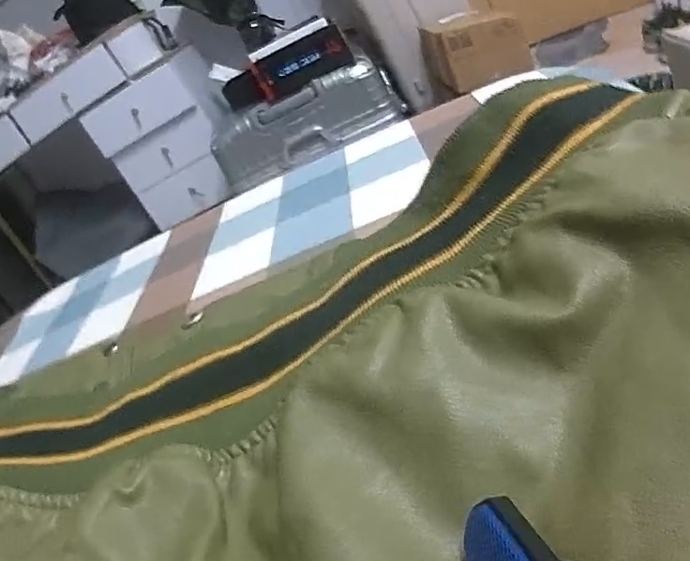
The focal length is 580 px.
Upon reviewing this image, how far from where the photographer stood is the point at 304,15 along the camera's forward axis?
1.81 meters

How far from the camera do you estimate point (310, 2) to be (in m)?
1.79

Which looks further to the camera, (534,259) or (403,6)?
(403,6)

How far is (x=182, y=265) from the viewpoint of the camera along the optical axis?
1.561 ft

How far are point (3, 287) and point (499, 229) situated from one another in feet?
6.98

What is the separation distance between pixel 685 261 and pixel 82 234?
2.02 meters

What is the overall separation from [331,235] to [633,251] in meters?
0.27

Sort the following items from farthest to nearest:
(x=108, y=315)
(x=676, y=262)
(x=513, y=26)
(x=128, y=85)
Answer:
(x=128, y=85) > (x=513, y=26) > (x=108, y=315) > (x=676, y=262)

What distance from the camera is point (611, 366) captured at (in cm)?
11.6

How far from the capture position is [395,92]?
60.82 inches

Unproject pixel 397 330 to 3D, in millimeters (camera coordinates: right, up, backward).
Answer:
(14, -13, -156)

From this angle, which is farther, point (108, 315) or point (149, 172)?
point (149, 172)

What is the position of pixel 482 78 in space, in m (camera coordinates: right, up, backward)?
(0.319, 0.447, -1.216)

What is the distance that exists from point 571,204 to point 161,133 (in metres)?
1.65

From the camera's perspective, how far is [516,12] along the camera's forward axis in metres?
1.81

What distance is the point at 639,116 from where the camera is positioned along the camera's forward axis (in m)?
0.17

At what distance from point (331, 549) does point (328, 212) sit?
0.32 m

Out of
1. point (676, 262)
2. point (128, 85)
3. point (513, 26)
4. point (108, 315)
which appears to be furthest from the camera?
point (128, 85)

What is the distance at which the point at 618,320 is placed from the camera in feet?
0.40

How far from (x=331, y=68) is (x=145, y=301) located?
1051mm

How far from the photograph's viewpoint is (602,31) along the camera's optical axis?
1.70 meters

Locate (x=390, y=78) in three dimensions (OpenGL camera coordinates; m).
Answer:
(0.143, 0.561, -1.550)

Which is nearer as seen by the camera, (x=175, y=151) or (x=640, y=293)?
(x=640, y=293)
